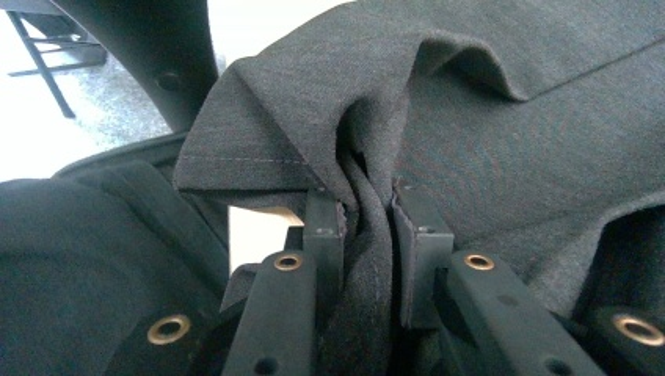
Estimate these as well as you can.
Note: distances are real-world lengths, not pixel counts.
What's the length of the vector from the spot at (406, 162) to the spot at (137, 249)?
around 12.7 centimetres
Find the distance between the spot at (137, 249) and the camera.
around 15.5 centimetres
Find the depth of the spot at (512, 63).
around 14.5 centimetres
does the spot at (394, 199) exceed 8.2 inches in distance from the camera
no
